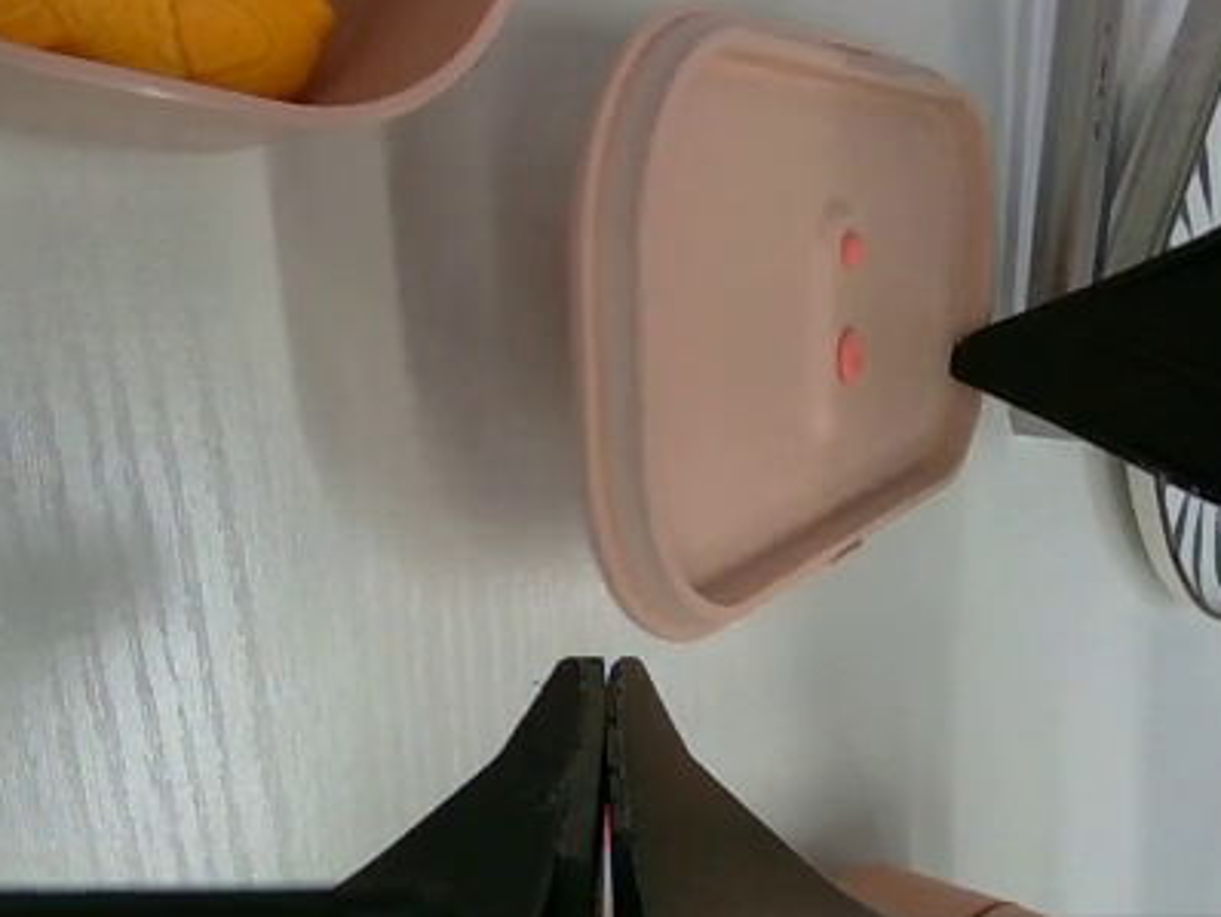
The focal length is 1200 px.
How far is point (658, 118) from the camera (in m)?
0.180
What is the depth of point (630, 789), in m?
0.101
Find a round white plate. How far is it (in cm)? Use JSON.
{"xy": [1213, 556], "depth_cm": 44.8}
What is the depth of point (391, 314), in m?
0.200
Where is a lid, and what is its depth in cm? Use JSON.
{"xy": [783, 203], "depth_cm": 23.0}
